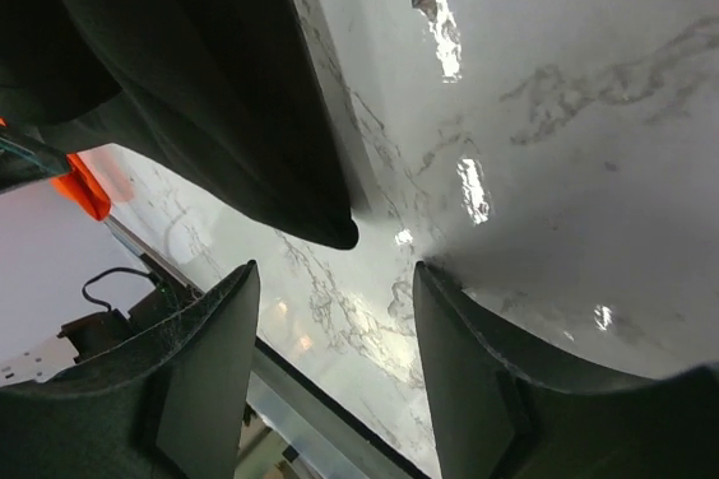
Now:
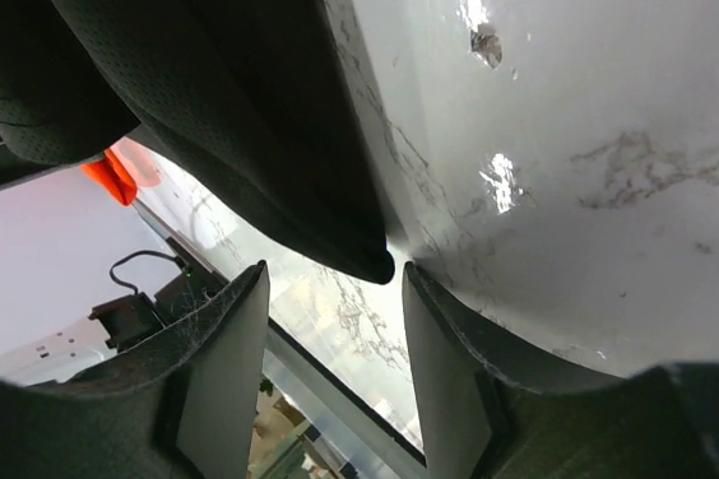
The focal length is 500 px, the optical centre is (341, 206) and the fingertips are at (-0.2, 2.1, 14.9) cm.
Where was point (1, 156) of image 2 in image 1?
out of view
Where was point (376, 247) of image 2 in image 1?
[341, 217]
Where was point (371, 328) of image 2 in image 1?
[342, 315]
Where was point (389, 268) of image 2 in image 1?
[353, 235]
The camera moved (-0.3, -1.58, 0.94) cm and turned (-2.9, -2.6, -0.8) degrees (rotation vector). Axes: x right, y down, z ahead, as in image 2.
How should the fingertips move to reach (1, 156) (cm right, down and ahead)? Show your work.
Match in image 1: out of view, so can't triangulate
Depth by eye: about 27.2 cm
Right of the camera: about -18.7 cm
Down from the camera: about -2.8 cm
From the fingertips = (right, down, depth) - fingertips = (-18.7, -2.8, 27.2) - (-0.2, 2.1, 14.9) = (-18.5, -4.9, 12.3) cm
Between the fingers? no
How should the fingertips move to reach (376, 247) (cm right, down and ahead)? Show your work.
Match in image 1: (341, 217)
Lens distortion: small
Corrected for the turn = (341, 217) rotated by (2.9, 2.6, 0.8) degrees = (364, 192)
Disparity in y = 192 - 247 = -55 px
Pixels from centre = 192 - 206 = -14 px
Depth = (focal length * move down - pixels from centre * move ahead) / disparity = (500 * (-1.58) - (-14) * 0.94) / (-55) = (-790 - (-13.16)) / (-55) = -776.84 / (-55) = 14.1 cm
Right of the camera = (x - centre x) * depth / focal length = (376 - 341) * 14.1 / 500 = 1.0 cm
Down from the camera = (y - centre y) * depth / focal length = (247 - 206) * 14.1 / 500 = 1.2 cm
From the fingertips = (right, down, depth) - fingertips = (1.0, 1.2, 14.1) - (-0.2, 2.1, 14.9) = (1.2, -0.9, -0.8) cm
Between the fingers? maybe
